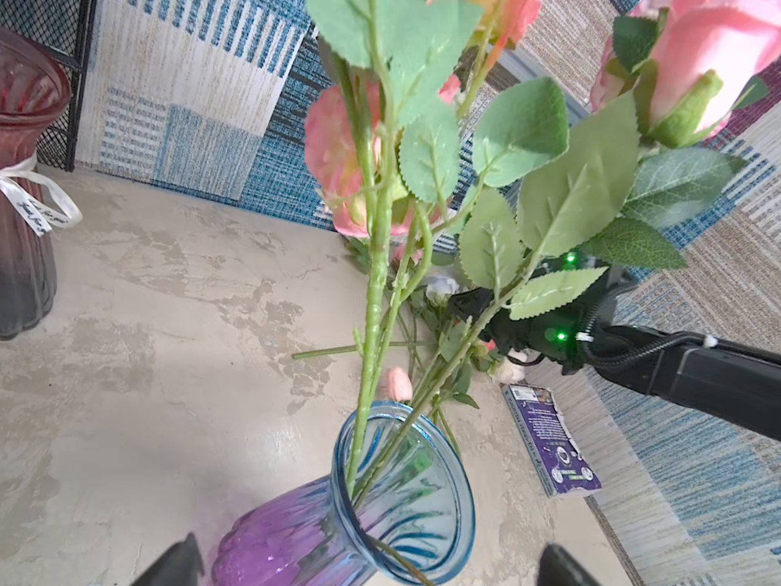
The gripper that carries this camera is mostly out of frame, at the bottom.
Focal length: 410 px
**Sideways distance, fingertips to the white ribbon seen at [23, 203] (centimeters)? A rough figure will do.**
left 23 centimeters

**how far ahead of the gripper tips is the white ribbon seen at [23, 203] along its axis
Give it in centimeters. A rough figure will do.**
23 centimeters

**To center the gripper's aim on the white ribbon seen at [23, 203], which vertical direction in the camera picture?**
up

